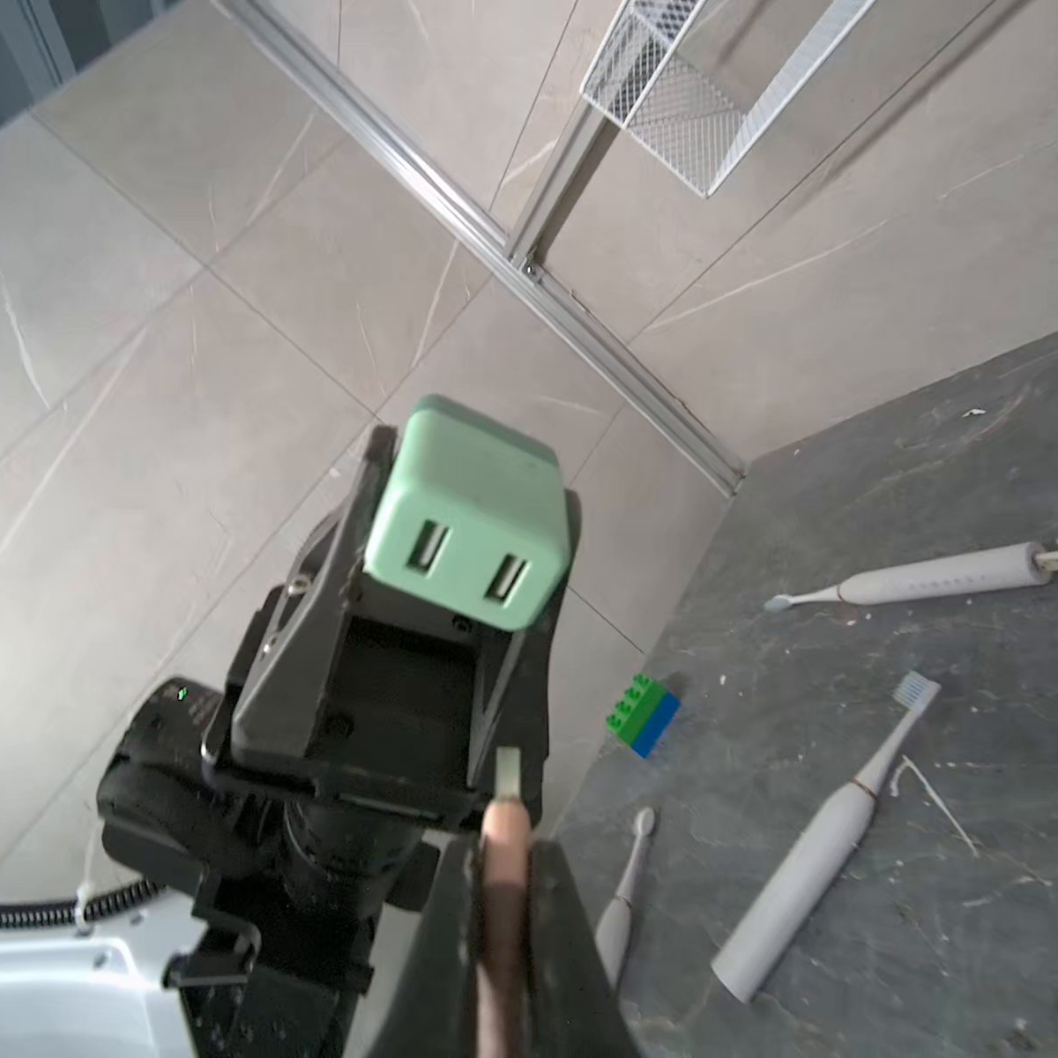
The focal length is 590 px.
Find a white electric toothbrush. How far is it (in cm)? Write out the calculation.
Pixel: (772, 920)
Opposite edges: (727, 988), (933, 682)
Apparent span = sqrt((933 - 727)^2 + (988 - 682)^2) = 369 px
Real span: about 20.7 cm
Depth = focal length * real span / apparent span = 590 * 20.7 / 369 = 33.1 cm
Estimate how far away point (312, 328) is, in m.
0.729
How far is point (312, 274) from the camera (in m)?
0.741
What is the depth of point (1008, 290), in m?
0.502
